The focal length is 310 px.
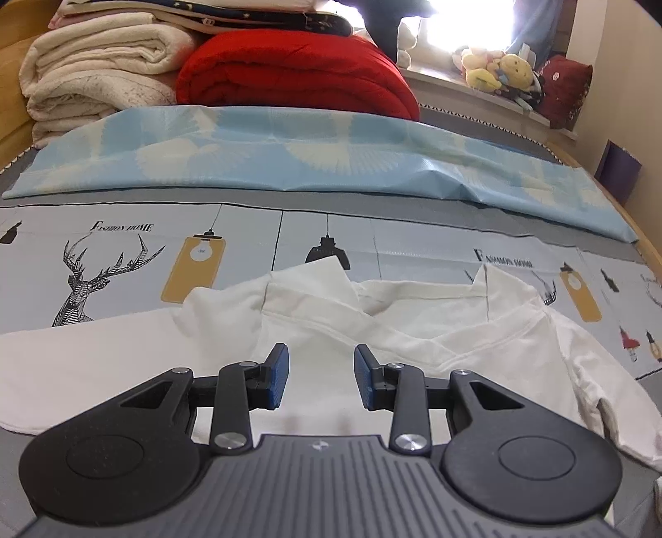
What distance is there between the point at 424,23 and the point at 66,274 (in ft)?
7.18

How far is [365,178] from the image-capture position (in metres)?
0.53

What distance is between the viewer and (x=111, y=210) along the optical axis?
43.1 cm

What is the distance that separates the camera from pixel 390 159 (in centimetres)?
56.5

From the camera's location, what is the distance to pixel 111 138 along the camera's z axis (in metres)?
0.53

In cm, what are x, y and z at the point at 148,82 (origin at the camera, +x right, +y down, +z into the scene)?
(-42.3, -47.7, 54.5)

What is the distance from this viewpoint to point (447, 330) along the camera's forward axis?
341 millimetres

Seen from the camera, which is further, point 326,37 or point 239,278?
point 326,37

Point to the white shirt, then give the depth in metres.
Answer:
[315,331], 0.321 metres

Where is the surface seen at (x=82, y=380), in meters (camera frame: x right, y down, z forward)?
(-0.253, 0.108, 0.239)

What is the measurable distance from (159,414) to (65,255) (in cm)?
46.0

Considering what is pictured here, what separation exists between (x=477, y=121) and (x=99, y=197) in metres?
1.31

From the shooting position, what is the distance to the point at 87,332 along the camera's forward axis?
0.28m

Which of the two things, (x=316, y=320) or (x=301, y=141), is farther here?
(x=301, y=141)

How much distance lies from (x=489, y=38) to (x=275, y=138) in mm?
1754

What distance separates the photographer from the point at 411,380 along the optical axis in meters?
0.09

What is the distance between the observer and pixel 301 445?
6.0cm

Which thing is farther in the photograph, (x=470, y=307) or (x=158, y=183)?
(x=158, y=183)
